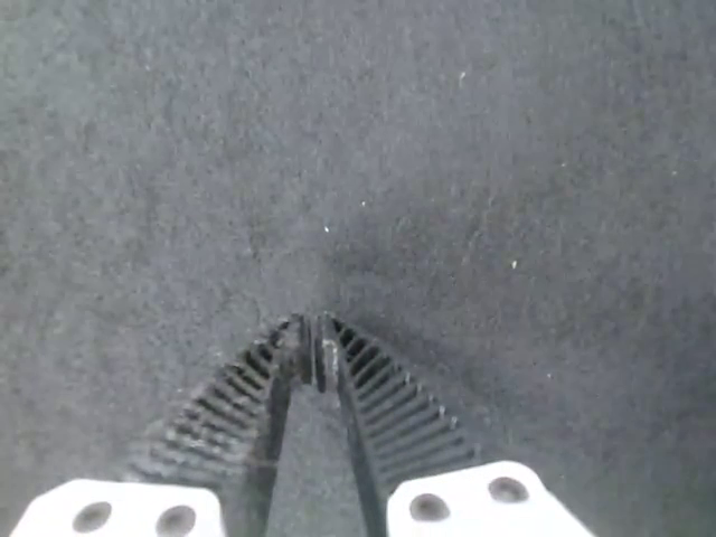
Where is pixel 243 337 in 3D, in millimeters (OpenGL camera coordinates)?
(-28, -20, -131)

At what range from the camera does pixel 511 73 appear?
0.402 feet

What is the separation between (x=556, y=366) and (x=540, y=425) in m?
0.02

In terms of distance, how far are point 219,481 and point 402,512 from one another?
0.03 metres

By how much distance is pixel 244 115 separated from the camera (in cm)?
12.5

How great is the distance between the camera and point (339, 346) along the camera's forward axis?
0.11 m

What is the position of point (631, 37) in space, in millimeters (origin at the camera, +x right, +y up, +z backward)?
(67, 53, -121)

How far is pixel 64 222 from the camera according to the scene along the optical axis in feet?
0.42

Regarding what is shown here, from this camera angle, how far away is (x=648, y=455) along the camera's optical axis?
13.2 centimetres

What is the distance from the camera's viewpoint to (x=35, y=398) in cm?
13.5

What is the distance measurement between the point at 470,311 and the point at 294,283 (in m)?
0.04

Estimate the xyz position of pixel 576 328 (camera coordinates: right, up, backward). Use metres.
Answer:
(0.057, -0.017, -0.129)

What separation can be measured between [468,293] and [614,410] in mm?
48

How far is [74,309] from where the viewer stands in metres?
0.13

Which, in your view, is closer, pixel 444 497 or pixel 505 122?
pixel 444 497

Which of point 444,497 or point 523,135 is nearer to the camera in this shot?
point 444,497

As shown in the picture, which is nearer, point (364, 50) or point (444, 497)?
point (444, 497)

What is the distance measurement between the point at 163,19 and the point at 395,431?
0.11 meters

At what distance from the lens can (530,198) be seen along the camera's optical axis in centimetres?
12.5

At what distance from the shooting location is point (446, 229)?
0.415 ft
